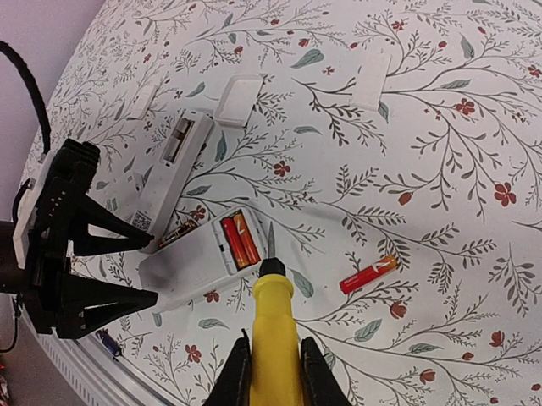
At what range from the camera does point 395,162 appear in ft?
0.665

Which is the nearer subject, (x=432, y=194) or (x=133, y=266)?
(x=432, y=194)

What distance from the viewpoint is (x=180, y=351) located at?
238 mm

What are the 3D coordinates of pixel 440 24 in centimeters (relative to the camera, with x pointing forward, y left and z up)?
(20.7, -16.1, 16.9)

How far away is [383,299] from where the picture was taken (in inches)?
7.29

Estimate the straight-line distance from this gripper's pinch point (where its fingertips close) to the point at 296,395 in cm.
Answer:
3.3

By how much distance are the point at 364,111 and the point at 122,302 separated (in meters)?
0.239

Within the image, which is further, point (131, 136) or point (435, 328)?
point (131, 136)

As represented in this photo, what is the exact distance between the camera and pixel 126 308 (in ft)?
0.636

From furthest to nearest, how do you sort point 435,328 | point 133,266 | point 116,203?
point 116,203 → point 133,266 → point 435,328

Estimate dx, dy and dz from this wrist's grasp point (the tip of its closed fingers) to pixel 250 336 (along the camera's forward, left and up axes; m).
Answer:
(0.124, 0.019, -0.057)

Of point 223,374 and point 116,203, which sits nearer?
point 223,374

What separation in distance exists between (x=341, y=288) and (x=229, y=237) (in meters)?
0.095

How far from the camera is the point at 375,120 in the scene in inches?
8.49

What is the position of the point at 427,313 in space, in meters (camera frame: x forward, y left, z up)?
(0.170, -0.107, -0.077)

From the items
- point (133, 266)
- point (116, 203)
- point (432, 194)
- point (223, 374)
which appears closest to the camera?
point (223, 374)

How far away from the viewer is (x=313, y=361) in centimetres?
7.1

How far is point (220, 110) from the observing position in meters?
0.275

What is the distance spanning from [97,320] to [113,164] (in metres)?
0.220

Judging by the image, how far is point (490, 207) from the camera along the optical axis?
167 millimetres

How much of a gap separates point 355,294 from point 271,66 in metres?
0.224

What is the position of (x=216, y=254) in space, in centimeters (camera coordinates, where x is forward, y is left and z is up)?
(22.6, 4.5, -4.2)

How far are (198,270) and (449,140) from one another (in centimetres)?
22.4

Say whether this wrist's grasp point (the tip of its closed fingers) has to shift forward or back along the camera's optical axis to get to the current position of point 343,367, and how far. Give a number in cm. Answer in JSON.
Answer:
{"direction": "forward", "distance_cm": 9.0}

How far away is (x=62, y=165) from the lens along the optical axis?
127 millimetres

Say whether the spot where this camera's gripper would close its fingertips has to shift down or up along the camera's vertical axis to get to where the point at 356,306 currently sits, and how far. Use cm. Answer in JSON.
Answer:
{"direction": "down", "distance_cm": 2.3}

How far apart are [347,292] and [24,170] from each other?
2.402 feet
